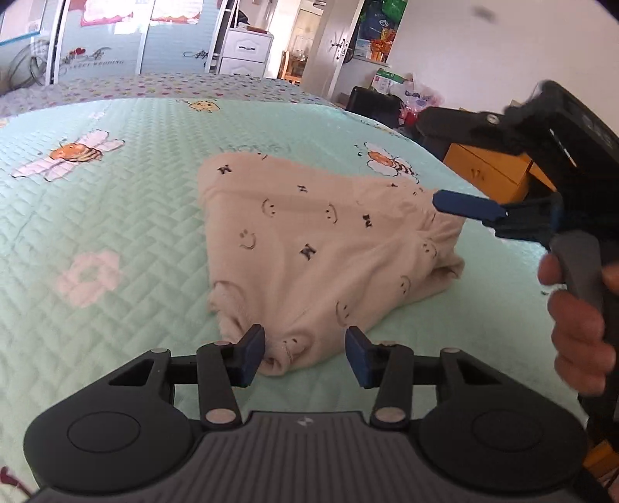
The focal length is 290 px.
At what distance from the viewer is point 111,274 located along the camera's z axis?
0.577 ft

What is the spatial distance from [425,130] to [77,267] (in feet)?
0.790

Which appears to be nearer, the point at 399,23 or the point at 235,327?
the point at 235,327

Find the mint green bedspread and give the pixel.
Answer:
[115,201]

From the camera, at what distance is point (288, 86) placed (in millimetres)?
1201

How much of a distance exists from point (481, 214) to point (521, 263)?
357mm

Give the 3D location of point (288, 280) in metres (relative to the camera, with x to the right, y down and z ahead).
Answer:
(-0.011, 0.013, 0.187)

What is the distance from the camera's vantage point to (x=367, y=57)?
212.9 centimetres

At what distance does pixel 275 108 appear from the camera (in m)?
0.689

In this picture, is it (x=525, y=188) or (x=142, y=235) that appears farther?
(x=525, y=188)

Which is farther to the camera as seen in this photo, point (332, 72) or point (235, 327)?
point (332, 72)

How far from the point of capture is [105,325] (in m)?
0.148

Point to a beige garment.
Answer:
(317, 247)

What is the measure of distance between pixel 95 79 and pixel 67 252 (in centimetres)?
115.9

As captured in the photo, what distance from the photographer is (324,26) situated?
7.408ft

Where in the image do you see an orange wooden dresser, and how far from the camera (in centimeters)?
(487, 170), 103.5 centimeters

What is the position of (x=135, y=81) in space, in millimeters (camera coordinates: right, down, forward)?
(-633, -672, 776)

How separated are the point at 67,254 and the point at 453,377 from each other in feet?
0.855

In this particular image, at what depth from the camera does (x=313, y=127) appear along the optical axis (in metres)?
0.621

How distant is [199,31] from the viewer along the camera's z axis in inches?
59.64
